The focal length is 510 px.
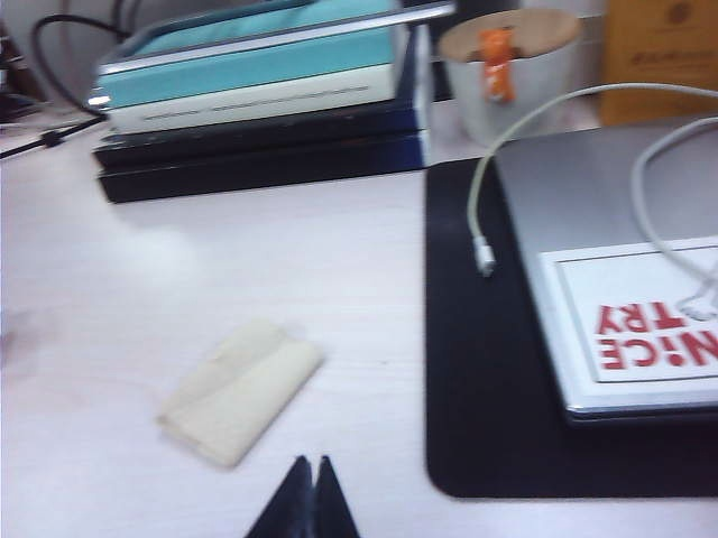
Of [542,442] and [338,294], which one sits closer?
[542,442]

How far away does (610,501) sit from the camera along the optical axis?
0.631 ft

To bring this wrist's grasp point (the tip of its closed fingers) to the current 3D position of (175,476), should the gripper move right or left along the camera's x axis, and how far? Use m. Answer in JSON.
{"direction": "left", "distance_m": 0.078}

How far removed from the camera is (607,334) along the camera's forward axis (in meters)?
0.224

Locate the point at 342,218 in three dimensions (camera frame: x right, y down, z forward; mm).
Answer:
(-17, -37, 382)

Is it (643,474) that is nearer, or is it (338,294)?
(643,474)

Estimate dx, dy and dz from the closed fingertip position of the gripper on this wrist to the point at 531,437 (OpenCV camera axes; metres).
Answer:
(0.078, 0.034, 0.118)

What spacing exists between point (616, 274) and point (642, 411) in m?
0.076

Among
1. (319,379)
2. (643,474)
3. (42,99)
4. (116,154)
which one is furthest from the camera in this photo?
(42,99)

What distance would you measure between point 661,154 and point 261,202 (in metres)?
0.291

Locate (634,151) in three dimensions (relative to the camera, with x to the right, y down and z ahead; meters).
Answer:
(0.174, -0.075, 0.331)

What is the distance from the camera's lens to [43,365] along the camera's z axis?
0.312 m

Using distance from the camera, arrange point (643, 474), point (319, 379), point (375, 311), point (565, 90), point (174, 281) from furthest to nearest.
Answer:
point (565, 90), point (174, 281), point (375, 311), point (319, 379), point (643, 474)

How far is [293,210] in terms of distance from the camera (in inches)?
15.91

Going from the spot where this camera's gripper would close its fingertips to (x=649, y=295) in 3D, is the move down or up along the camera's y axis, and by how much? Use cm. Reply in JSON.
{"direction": "up", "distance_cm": 2.4}

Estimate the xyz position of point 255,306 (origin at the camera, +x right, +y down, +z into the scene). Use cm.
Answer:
(-6.9, 2.5, 31.9)

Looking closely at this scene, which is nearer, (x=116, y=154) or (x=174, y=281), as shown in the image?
(x=174, y=281)

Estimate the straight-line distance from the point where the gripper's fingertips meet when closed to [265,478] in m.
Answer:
0.147

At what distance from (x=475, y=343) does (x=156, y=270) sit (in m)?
0.239

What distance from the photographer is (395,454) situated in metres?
0.224

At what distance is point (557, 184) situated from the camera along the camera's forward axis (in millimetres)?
319

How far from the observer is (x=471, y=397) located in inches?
9.25

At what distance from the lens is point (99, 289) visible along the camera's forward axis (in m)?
0.365

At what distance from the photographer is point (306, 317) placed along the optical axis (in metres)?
0.303

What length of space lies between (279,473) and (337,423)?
34 millimetres

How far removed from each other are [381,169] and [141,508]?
29.1cm

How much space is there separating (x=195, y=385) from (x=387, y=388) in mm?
106
